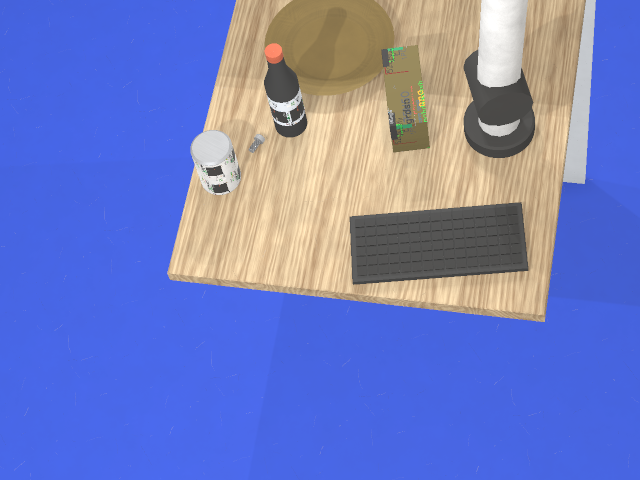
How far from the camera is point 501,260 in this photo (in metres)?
2.702

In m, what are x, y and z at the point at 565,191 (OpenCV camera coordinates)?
(0.596, -0.118, 3.849)

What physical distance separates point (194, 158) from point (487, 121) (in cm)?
51.2

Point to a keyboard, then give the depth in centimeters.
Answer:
[438,243], 273.2 centimeters

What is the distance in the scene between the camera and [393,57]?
9.322 ft

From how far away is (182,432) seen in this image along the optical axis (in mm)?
3664

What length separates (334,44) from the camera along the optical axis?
2.974m

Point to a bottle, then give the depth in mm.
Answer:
[284,94], 2770 mm

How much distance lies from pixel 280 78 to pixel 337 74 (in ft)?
0.723

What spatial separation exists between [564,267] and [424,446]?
21.87 inches

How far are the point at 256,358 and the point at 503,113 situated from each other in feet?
4.029

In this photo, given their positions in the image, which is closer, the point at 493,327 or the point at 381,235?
the point at 381,235

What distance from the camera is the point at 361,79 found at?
2.913 meters

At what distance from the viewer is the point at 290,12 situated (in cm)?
300.4

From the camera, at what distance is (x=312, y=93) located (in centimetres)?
290.3

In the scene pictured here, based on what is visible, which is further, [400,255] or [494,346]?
[494,346]

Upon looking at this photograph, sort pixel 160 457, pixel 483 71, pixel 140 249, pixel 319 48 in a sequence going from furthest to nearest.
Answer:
pixel 140 249 → pixel 160 457 → pixel 319 48 → pixel 483 71

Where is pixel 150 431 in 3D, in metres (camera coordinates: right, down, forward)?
(-0.393, 0.444, 3.674)

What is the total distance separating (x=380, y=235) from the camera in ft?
9.042
